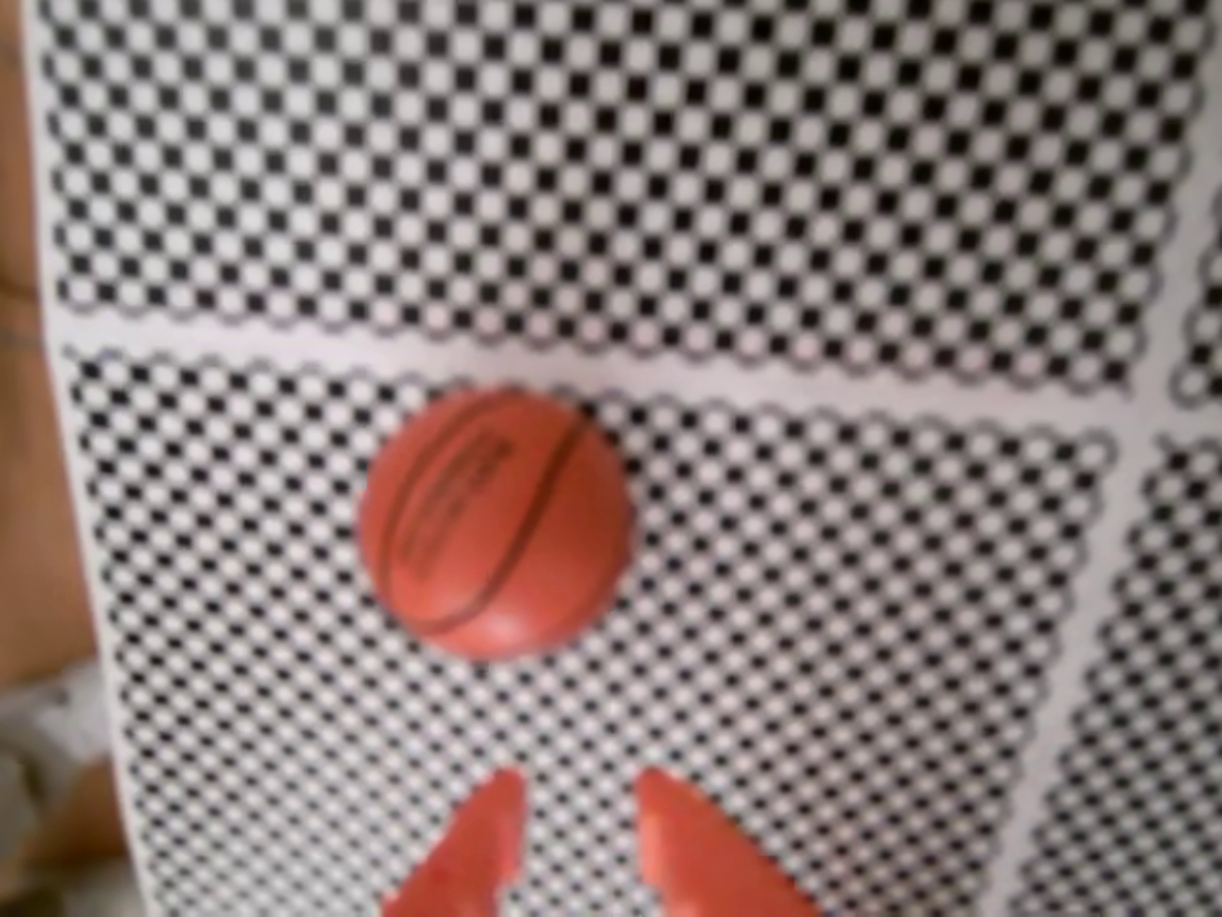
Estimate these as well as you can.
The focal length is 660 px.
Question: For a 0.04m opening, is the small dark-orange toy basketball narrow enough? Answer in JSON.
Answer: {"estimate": false}

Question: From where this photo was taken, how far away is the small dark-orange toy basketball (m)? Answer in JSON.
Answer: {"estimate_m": 0.125}

